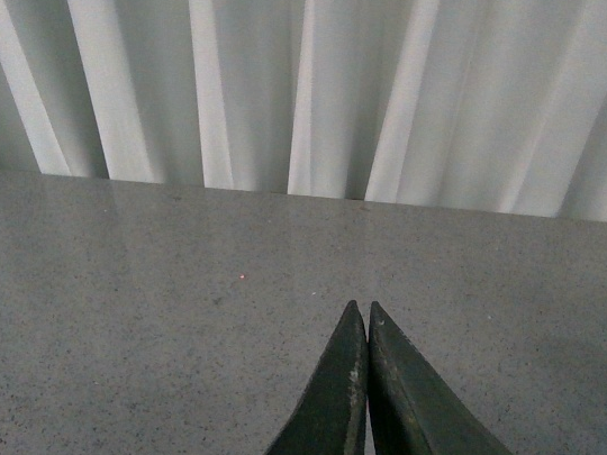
What's the 3D distance the surface at column 64, row 407 to the surface at column 173, row 83?
43.9 centimeters
Kindly provide the distance between the surface at column 549, row 82 and the surface at column 543, row 309.
27.7 centimeters
In terms of depth, which comes first from the camera: the surface at column 64, row 407 or the surface at column 517, row 29?
the surface at column 64, row 407
Given the surface at column 173, row 83 and the surface at column 290, row 369, return the one closer to the camera.
the surface at column 290, row 369
Q: distance between the surface at column 290, row 369 and the surface at column 517, row 29?
45.7 centimeters
I'd like the distance from the camera to the surface at column 222, row 339.
44.4 centimeters
